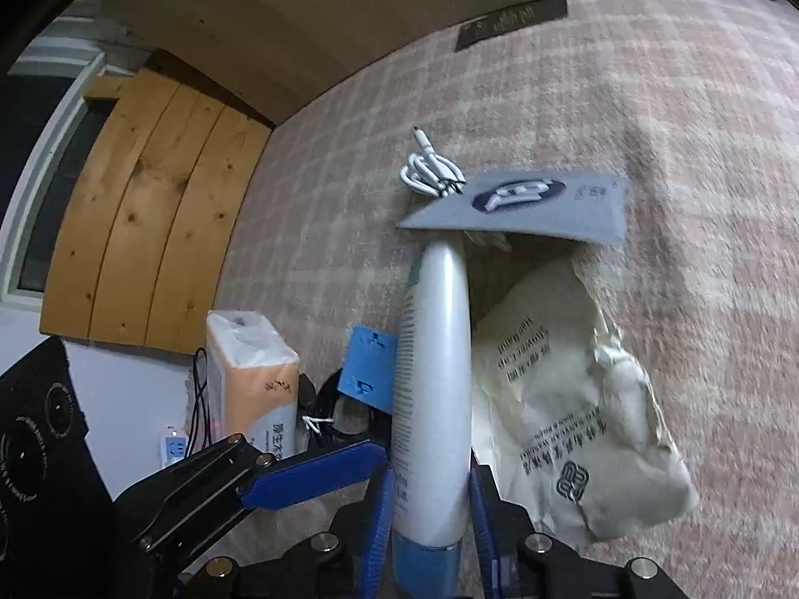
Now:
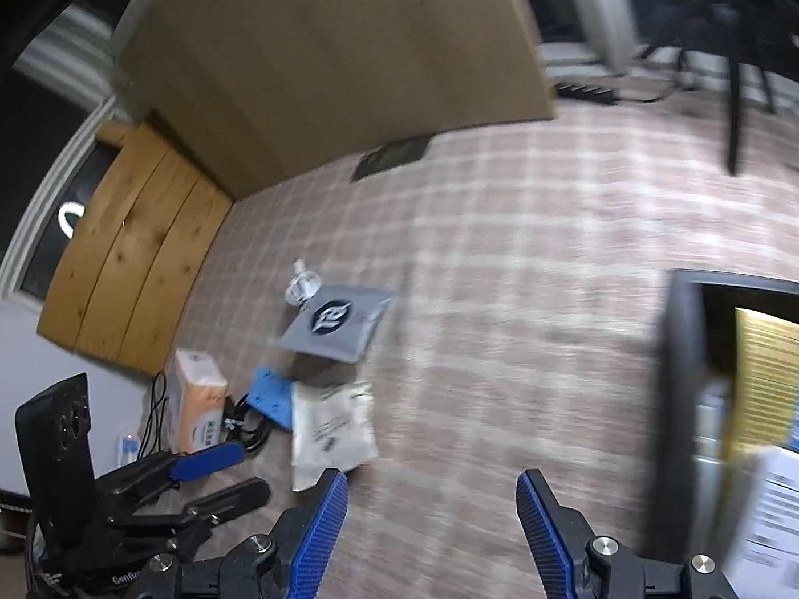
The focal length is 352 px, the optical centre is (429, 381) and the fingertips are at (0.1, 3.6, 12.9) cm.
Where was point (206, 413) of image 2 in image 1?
[267, 413]
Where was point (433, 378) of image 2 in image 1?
[742, 331]
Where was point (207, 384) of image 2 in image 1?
[263, 365]
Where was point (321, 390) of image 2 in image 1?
[496, 353]
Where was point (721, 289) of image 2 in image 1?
out of view
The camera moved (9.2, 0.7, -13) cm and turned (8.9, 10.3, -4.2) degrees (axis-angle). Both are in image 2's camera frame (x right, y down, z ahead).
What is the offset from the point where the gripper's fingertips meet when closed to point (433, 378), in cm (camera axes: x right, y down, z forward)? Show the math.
Same point in image 1: (742, 331)
Lens distortion: too large to triangulate
Depth by eye ~ 23.5 cm
Right of the camera = (x - centre x) * depth / focal length = (433 - 429) * 23.5 / 352 = 0.3 cm
Down from the camera = (y - centre y) * depth / focal length = (378 - 381) * 23.5 / 352 = -0.2 cm
From the fingertips = (right, down, depth) - fingertips = (0.3, -0.2, 23.5) - (0.1, 3.6, 12.9) = (0.2, -3.8, 10.6) cm
Is that point where the fingertips would close? no
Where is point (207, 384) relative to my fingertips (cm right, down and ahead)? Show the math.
Same point in image 1: (263, 365)
Lens distortion: too large to triangulate
Depth by eye ~ 28.1 cm
Right of the camera ~ -20.7 cm
Down from the camera ~ 0.3 cm
From the fingertips = (right, down, depth) - fingertips = (-20.7, 0.3, 28.1) - (0.1, 3.6, 12.9) = (-20.8, -3.3, 15.2) cm
Is that point where the fingertips would close? no
